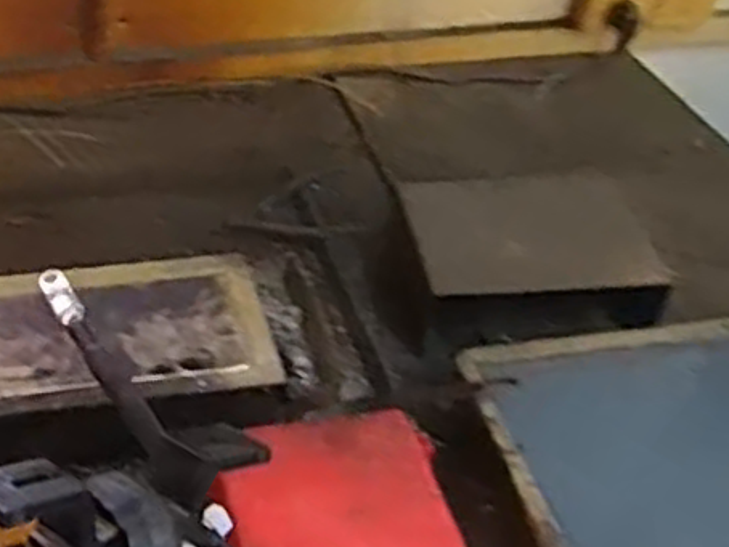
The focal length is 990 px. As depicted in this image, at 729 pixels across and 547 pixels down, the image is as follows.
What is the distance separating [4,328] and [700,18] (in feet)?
3.492

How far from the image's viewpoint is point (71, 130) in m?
1.100

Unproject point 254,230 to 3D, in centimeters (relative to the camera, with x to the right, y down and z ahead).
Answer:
(-11.1, -4.4, 99.7)

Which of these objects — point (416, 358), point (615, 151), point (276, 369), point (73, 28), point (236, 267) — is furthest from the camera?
point (615, 151)

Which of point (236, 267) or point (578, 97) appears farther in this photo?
point (578, 97)

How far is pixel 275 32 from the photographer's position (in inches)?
48.69

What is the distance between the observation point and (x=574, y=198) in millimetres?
984

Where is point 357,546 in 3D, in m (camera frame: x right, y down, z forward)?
(-0.008, 0.163, 0.631)

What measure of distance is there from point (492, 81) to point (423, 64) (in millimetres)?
95

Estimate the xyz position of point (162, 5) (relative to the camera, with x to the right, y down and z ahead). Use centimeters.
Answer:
(-24.2, -32.5, 116.0)

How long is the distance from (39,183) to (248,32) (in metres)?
0.353

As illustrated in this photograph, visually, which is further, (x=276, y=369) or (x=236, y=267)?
(x=236, y=267)

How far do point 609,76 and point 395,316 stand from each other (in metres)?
0.581

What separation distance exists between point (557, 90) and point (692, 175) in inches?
8.00

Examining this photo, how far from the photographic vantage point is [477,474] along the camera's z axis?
2.879 feet

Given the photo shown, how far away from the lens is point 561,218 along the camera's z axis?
3.232ft

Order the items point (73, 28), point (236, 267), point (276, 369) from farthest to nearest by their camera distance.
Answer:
point (73, 28) → point (236, 267) → point (276, 369)

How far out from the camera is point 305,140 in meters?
1.131

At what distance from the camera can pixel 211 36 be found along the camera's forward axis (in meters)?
1.202

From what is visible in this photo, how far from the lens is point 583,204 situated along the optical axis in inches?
38.61

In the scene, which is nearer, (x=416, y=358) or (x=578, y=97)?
(x=416, y=358)

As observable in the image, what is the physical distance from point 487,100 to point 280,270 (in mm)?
571

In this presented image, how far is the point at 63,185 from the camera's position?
40.24 inches
